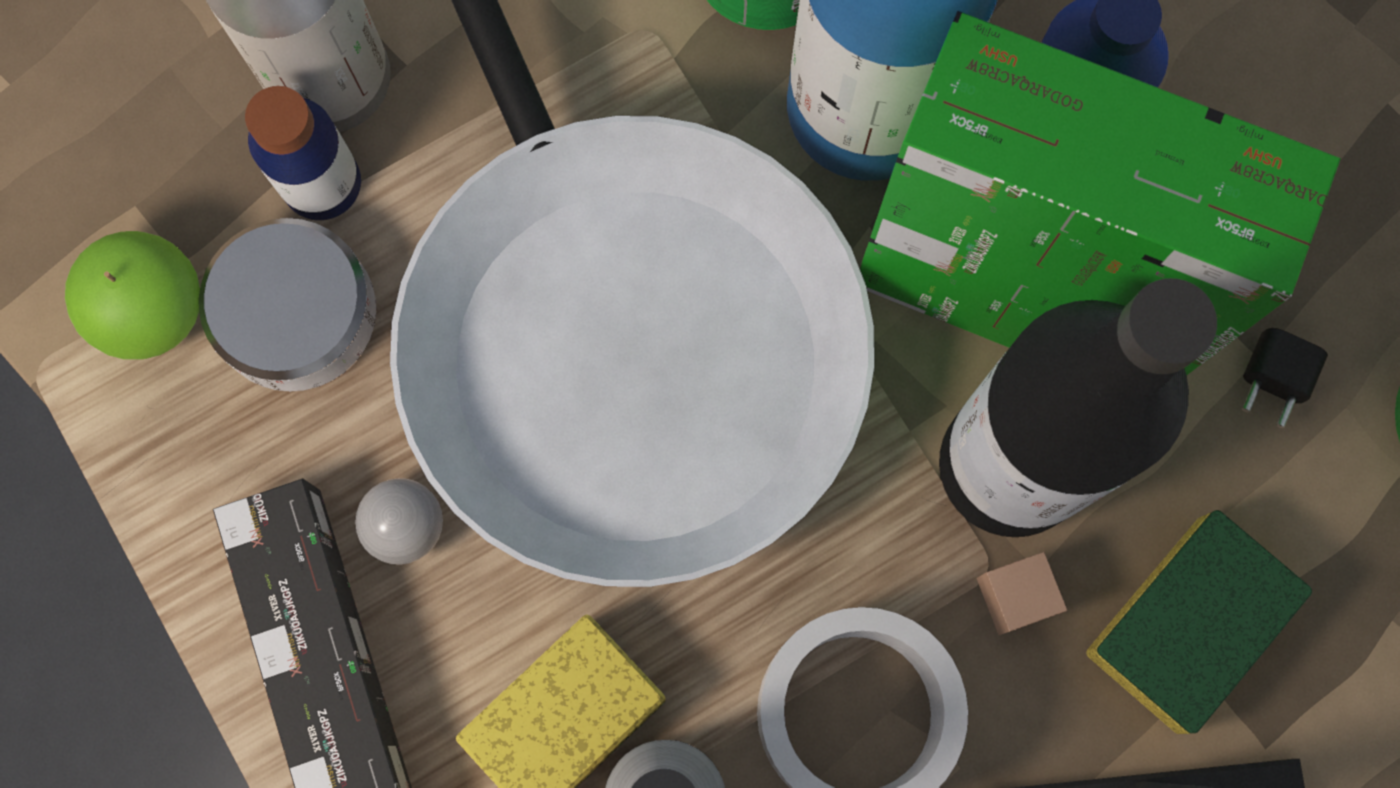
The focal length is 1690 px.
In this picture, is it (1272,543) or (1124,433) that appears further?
(1272,543)

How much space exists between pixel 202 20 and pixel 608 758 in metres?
0.453

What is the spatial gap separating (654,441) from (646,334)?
0.057 metres

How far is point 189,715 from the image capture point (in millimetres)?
1636

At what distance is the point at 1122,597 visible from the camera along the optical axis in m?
0.859

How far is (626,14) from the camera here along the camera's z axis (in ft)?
3.030

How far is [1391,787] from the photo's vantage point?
2.757 ft

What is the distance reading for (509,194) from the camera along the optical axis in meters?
0.873

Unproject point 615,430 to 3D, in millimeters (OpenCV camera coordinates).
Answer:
(-44, 19, 871)

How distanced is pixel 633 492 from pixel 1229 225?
33.2cm

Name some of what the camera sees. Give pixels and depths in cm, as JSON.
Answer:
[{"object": "can", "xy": [287, 304], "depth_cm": 85.3}]

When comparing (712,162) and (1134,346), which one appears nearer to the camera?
(1134,346)

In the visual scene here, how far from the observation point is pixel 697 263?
2.918ft

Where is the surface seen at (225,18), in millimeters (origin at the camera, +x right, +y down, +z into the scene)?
(-218, -173, 777)

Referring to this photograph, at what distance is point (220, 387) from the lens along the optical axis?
0.880 metres

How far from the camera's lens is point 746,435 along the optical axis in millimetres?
871

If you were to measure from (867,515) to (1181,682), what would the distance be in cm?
17.3

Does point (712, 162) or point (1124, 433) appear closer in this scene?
point (1124, 433)
